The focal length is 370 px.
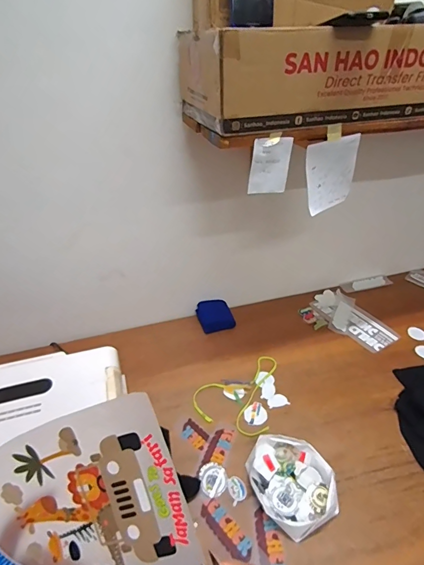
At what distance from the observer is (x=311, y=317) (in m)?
1.240

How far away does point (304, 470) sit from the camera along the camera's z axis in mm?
812

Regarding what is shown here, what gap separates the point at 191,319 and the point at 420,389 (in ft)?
2.292

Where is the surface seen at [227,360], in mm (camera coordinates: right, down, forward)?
(46, 234, 1108)

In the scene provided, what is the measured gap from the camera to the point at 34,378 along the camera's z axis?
0.827 metres

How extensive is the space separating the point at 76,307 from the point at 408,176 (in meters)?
1.171

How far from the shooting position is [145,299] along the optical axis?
4.022 feet

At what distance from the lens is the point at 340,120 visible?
2.305 ft

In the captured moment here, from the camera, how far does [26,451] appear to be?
0.309m

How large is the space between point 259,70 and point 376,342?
0.893 meters

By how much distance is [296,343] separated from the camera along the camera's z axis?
1162 mm

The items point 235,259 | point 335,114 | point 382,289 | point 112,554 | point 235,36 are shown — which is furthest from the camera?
point 382,289

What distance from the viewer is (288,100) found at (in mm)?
651

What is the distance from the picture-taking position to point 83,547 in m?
0.313

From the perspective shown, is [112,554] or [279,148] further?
[279,148]

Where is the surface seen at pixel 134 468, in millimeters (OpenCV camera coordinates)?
(-62, 150, 297)

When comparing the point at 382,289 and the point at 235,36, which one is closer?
the point at 235,36

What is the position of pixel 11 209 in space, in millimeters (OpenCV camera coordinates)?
(-559, -203, 1027)

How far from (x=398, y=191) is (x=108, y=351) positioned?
1.073m

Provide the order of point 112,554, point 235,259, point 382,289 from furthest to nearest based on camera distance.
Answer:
point 382,289
point 235,259
point 112,554

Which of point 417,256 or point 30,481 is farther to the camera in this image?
point 417,256

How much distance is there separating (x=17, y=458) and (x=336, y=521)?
0.699m

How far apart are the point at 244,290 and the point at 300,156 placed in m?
0.639
